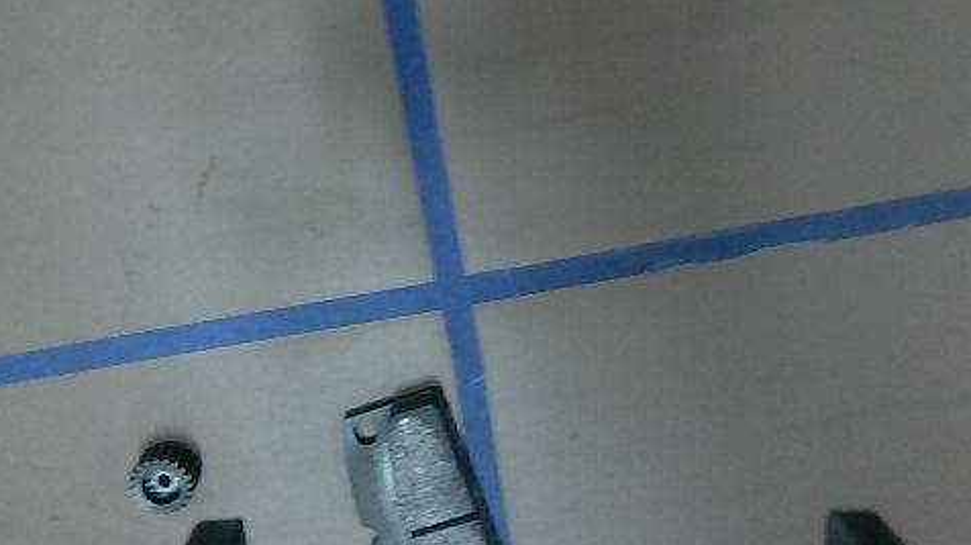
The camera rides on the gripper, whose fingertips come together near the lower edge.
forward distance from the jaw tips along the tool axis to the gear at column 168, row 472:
0.146 m
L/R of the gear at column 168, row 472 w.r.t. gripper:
Left
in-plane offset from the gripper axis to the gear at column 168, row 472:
0.108 m to the left, 0.051 m down
